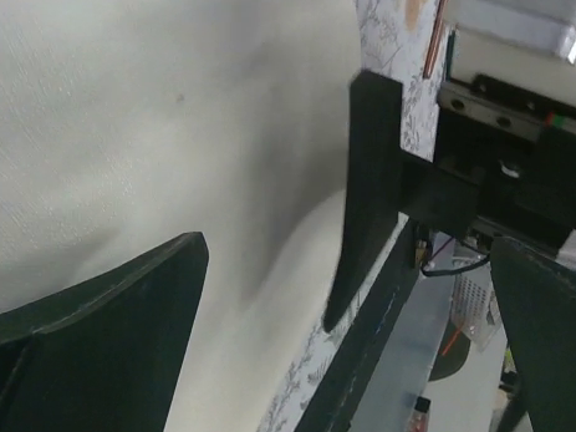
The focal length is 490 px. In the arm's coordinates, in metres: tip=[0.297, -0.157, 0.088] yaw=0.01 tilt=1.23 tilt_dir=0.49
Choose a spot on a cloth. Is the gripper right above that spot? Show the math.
Cloth: pixel (163, 45)
Where the gripper would land: (161, 205)
Error right in the image ≈ 0.014 m
Error up in the image ≈ 0.054 m
Image right, in the arm's axes = (cos(yaw), sin(yaw)) = (cos(0.01), sin(0.01)) = (1.000, 0.010)
Image up, in the arm's axes = (-sin(yaw), cos(yaw)) = (-0.010, 1.000)
Move = error right × image right + error up × image up = 0.014 × (1.000, 0.010) + 0.054 × (-0.010, 1.000) = (0.013, 0.054) m
Goal = tip + move = (0.297, -0.157) + (0.013, 0.054) = (0.310, -0.103) m
Length of the move = √(0.013² + 0.054²) = 0.056 m
Lined up (within 0.02 m)? 0.056 ≥ 0.02, so no
